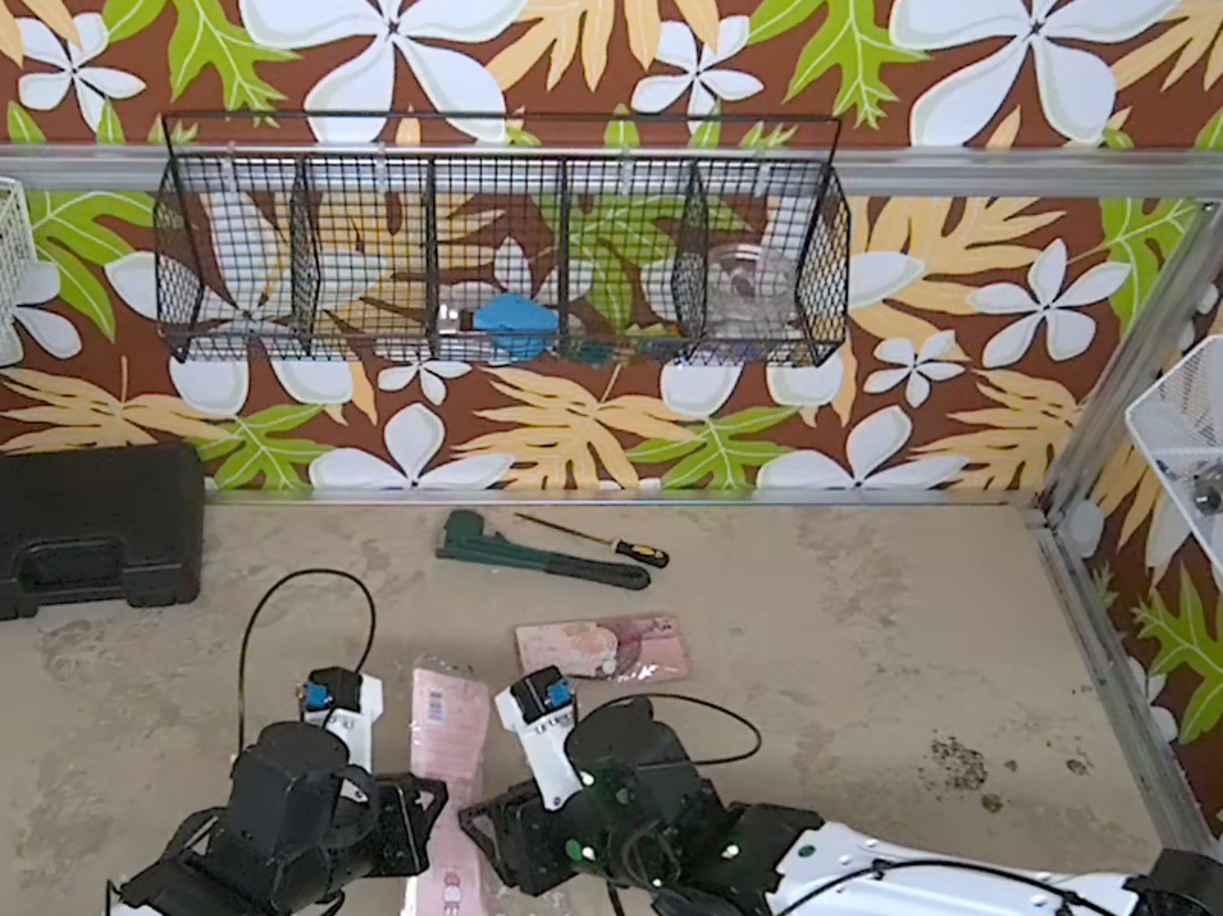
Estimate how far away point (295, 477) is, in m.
1.265
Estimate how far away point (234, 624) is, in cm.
112.7
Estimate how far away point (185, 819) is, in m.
0.677
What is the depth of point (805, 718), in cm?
105.5
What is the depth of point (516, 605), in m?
1.152
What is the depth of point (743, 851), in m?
0.651
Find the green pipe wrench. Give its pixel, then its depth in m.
(464, 535), 1.182 m
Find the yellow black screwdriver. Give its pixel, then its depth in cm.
(638, 552), 117.2 cm
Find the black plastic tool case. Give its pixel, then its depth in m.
(60, 525), 1.196 m
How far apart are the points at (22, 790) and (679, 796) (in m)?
0.632
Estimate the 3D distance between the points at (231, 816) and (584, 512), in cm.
67.1
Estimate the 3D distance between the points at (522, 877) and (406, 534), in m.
0.526
